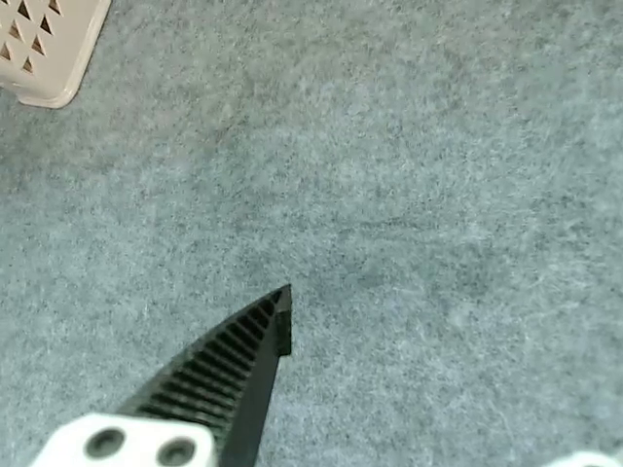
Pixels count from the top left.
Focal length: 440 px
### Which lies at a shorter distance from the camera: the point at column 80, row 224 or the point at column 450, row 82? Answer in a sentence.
From the camera's viewpoint, the closer of the point at column 80, row 224 and the point at column 450, row 82 is the point at column 450, row 82.

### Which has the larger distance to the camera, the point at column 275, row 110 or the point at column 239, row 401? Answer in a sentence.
Out of the point at column 275, row 110 and the point at column 239, row 401, the one further from the camera is the point at column 275, row 110.

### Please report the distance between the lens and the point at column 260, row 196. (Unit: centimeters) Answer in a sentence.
In this image, the depth of the point at column 260, row 196 is roughly 23.0 cm.

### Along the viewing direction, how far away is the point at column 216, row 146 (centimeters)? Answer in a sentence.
The camera is separated from the point at column 216, row 146 by 25.0 cm.

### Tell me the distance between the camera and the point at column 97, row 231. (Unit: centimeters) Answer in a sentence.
In camera coordinates, the point at column 97, row 231 has a depth of 27.2 cm.

